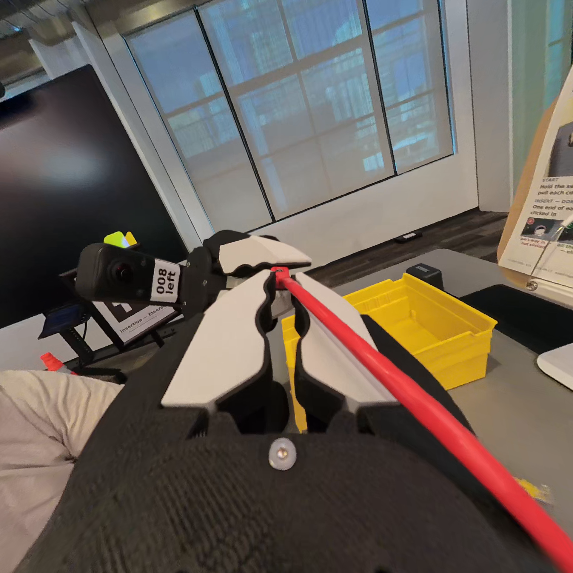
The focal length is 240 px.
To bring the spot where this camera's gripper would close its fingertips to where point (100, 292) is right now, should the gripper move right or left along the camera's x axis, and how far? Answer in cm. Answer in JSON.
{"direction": "left", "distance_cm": 13.7}

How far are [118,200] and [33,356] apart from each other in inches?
91.43

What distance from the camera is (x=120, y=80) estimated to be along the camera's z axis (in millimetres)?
2237

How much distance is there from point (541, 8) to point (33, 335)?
18.174 ft

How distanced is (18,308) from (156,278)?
6.369 feet

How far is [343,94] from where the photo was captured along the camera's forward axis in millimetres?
2549

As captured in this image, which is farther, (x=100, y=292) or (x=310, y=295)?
(x=100, y=292)

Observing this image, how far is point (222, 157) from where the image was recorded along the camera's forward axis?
263.9 centimetres

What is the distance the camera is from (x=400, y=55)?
247.2cm

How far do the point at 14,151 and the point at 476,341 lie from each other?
6.366 ft

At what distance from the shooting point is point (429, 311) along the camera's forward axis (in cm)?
44.4

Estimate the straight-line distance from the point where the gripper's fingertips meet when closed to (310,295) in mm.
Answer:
49

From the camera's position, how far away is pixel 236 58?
7.746 feet

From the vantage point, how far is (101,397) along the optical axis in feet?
1.24

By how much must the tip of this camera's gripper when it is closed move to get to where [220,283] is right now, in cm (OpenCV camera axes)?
(-5.9, 0.4, 7.3)

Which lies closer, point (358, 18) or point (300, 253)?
point (300, 253)

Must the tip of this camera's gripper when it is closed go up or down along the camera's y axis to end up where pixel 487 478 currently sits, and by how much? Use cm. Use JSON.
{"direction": "down", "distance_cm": 4.4}

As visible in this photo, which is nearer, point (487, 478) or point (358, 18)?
point (487, 478)

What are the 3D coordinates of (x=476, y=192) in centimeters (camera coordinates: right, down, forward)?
(232.4, -115.4, 293.7)

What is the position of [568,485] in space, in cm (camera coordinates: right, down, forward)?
(27.2, 19.2, 23.2)

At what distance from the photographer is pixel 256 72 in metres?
2.41

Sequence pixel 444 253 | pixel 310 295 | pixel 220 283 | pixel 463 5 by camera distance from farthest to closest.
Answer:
pixel 463 5 > pixel 444 253 > pixel 220 283 > pixel 310 295

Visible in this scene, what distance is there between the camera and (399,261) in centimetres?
251.4

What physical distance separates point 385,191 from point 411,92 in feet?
3.35

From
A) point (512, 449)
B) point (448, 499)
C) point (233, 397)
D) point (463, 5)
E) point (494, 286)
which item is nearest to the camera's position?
point (448, 499)

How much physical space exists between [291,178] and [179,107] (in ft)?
4.34

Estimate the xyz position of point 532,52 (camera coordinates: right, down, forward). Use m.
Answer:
(2.271, -2.161, 2.219)
